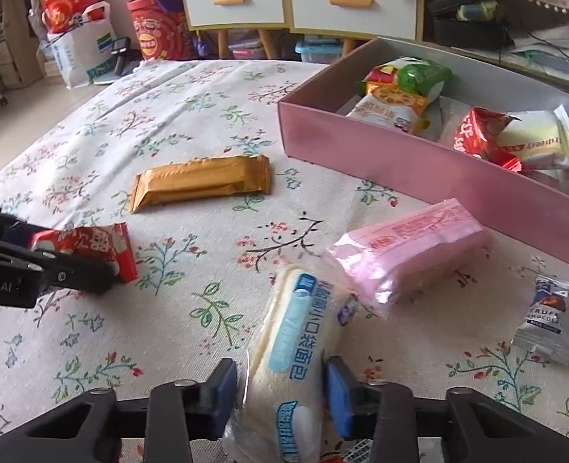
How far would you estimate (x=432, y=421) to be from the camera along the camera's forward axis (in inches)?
3.08

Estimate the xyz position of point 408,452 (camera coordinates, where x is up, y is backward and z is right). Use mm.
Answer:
(-40, -59, 23)

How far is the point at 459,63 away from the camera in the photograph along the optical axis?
1.095 feet

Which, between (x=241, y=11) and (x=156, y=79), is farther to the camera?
(x=241, y=11)

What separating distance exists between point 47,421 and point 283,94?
358mm

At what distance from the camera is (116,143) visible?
34.4 cm

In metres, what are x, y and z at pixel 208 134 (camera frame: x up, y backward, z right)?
(0.086, -0.327, -0.066)

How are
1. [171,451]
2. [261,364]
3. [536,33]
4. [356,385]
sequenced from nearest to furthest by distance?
[171,451]
[356,385]
[261,364]
[536,33]

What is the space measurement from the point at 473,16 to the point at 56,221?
0.961 metres

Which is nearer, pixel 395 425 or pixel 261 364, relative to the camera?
pixel 395 425

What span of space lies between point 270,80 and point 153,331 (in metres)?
0.308

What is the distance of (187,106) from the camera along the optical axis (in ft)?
1.217

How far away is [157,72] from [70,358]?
1.365ft

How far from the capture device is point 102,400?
7.7 cm

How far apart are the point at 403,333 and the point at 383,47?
313 mm

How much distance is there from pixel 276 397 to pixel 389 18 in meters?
1.042

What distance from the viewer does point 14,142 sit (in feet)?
4.244

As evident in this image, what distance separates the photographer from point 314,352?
12.9 cm

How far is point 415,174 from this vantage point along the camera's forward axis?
233mm

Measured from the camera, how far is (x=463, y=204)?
0.224 m

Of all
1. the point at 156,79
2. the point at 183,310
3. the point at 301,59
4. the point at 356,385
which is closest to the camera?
the point at 356,385

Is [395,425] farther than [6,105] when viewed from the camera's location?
No

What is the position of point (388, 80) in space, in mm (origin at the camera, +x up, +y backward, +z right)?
(123, -288, 83)
